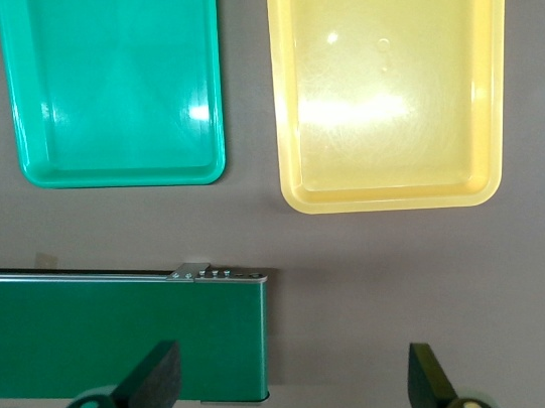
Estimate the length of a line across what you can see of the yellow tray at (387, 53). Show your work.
Actual size ≈ 26.4 cm
Opposite edges: (275, 90), (502, 90)
Apparent size = 502 - 275 = 227 px
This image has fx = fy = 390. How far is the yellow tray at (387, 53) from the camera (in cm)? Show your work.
Distance = focal length * actual size / apparent size = 390 * 26.4 / 227 = 45.4 cm
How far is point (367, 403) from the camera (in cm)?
54.1
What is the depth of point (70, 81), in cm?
47.7
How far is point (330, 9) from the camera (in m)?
0.460
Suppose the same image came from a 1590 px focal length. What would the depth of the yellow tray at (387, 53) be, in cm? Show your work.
Distance = focal length * actual size / apparent size = 1590 * 26.4 / 227 = 184.9 cm
